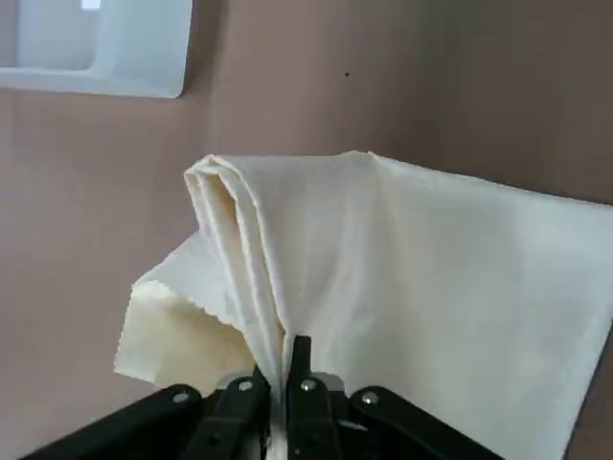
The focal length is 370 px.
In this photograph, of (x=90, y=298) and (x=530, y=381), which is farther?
(x=90, y=298)

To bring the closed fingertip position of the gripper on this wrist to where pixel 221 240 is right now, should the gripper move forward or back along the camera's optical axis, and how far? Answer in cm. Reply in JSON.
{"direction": "back", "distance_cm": 2.8}

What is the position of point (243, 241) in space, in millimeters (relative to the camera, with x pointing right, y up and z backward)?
(-22, -2, -126)

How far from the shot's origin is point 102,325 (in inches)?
17.68

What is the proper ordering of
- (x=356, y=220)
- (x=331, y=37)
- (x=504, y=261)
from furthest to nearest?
(x=331, y=37)
(x=504, y=261)
(x=356, y=220)

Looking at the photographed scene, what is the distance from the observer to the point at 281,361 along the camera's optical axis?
0.416 ft

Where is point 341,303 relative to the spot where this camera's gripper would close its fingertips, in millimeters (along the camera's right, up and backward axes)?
(27, 12, -57)

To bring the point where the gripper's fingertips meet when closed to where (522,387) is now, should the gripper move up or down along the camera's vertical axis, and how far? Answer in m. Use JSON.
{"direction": "down", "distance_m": 0.051}

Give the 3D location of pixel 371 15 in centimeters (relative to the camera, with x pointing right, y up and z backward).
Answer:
(5.1, 17.9, -30.0)

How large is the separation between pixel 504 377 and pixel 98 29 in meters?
0.541

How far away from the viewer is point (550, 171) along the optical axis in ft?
0.827

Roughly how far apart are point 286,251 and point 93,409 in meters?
0.466

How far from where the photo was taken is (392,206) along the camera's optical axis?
0.268m

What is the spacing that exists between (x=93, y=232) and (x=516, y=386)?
461mm

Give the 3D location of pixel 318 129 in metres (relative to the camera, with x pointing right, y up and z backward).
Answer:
(0.009, 0.091, -0.322)

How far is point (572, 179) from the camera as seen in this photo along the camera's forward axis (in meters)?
0.247

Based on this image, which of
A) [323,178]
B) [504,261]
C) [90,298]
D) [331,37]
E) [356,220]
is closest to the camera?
[323,178]

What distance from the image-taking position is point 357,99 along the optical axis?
307mm

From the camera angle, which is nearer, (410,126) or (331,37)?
(410,126)

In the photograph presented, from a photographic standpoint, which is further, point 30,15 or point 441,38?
point 30,15

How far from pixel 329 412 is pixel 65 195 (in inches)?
19.63

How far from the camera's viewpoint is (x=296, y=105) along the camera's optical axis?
331 millimetres

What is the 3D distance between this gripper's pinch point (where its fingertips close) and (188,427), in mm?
62

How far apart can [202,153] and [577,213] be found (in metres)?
0.320

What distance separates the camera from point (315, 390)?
0.106 m

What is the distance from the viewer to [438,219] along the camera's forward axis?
0.855ft
